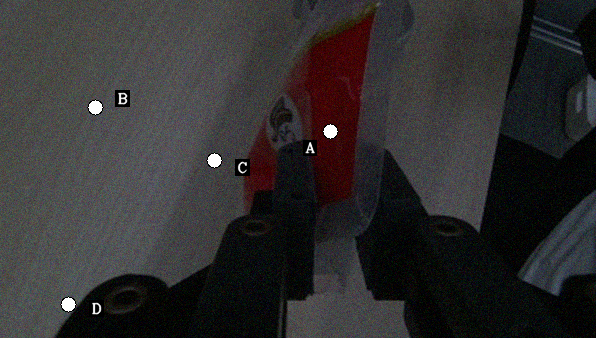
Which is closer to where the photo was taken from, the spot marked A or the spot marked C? spot marked A
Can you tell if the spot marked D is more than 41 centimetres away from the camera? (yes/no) no
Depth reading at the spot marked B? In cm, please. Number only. 33.9
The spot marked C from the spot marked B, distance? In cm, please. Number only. 12.0
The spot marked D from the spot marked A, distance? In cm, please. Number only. 28.7
